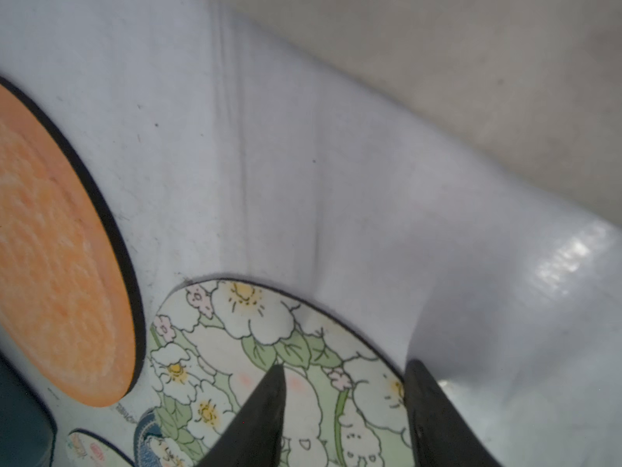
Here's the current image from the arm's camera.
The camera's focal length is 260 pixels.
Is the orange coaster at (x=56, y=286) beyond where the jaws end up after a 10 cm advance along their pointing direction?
no
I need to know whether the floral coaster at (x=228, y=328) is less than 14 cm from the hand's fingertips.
yes
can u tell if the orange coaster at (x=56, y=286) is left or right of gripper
The orange coaster at (x=56, y=286)? left.
